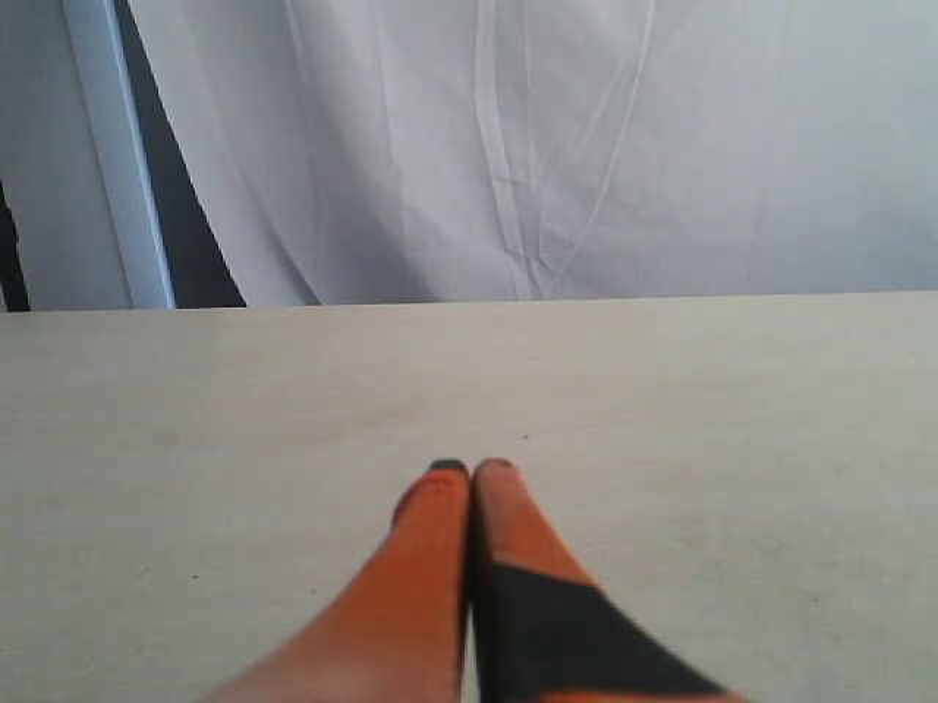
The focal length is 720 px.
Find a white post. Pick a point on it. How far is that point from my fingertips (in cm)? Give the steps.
Where the fingertips would meet: pixel (477, 510), depth ≈ 12.0 cm
White post: pixel (119, 163), depth ≈ 96.2 cm
Forward = object depth - fingertip depth = 96.2 - 12.0 = 84.2 cm
Right of the fingertips ≈ -46.2 cm
Down from the fingertips ≈ -23.8 cm
Straight-line distance = √(forward² + right² + down²) = √(84.2² + (-46.2)² + (-23.8)²) = 98.9 cm
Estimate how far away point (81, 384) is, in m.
0.587
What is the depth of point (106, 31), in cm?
88.3
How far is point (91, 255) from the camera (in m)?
1.012
